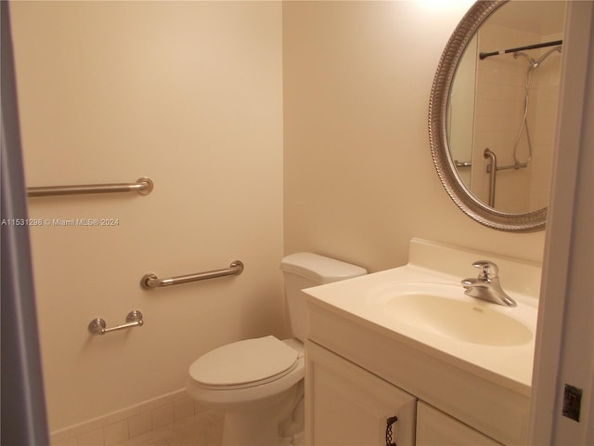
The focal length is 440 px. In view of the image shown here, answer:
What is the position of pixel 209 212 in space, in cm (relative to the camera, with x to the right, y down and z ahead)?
(-40, -5, 202)

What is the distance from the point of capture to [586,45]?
0.52 meters

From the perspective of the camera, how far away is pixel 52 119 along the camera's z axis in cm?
163

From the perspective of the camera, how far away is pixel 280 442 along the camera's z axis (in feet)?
6.19

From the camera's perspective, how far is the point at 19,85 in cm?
158

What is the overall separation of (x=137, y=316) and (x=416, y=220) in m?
1.22

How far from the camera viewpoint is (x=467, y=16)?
51.5 inches

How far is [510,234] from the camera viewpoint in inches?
50.9

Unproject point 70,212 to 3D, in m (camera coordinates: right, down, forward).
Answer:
(-0.88, -0.04, 1.70)

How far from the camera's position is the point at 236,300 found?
218 cm

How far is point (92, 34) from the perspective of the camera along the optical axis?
1667 mm

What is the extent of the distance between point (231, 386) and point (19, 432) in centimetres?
122

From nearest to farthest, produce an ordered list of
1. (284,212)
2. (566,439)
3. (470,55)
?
(566,439), (470,55), (284,212)

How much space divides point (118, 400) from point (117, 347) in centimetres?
25

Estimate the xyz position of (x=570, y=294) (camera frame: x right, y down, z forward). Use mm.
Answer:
(348, 90, 561)

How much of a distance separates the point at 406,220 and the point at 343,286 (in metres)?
0.41

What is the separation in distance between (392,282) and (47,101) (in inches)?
54.7

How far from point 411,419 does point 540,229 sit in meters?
0.62

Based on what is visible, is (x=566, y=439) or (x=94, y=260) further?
(x=94, y=260)

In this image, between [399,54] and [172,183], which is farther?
[172,183]

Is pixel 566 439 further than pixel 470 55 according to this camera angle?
No

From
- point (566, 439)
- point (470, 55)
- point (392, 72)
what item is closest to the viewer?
point (566, 439)

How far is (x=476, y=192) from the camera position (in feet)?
4.46
